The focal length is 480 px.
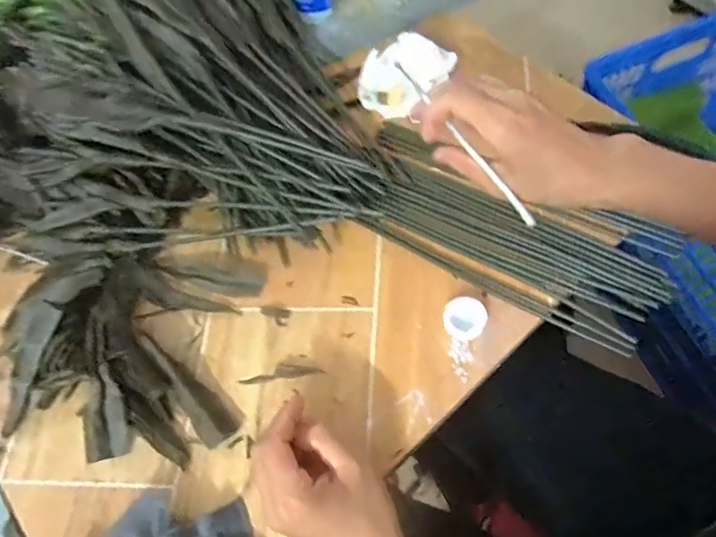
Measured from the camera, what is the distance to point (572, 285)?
1.242ft

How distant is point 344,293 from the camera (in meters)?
0.408

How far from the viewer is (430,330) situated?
0.381 m

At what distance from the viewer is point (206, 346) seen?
15.83 inches

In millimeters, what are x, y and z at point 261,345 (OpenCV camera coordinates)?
(-78, 64, 397)

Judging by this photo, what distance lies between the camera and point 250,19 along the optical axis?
471mm

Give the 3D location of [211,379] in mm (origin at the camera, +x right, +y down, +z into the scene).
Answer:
(-116, 90, 388)

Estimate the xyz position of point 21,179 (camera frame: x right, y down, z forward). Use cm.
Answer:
(-29.1, -7.5, 45.1)

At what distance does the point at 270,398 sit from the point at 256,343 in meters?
0.050

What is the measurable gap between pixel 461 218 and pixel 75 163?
325mm

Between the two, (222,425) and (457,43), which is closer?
(222,425)

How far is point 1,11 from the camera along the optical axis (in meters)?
0.498

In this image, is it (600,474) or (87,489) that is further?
(600,474)

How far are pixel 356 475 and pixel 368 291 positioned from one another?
0.519ft

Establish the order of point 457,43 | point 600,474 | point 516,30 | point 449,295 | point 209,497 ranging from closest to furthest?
point 209,497, point 449,295, point 600,474, point 457,43, point 516,30

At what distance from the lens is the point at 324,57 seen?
52.3 cm

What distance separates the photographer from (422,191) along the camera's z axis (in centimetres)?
44.1

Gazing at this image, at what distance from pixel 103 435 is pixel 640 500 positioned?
1.553 feet

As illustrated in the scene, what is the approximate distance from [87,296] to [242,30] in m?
0.267

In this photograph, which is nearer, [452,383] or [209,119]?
[452,383]

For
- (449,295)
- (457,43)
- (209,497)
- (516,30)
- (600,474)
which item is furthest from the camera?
(516,30)

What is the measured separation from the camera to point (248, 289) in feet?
1.374

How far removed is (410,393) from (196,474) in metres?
0.168
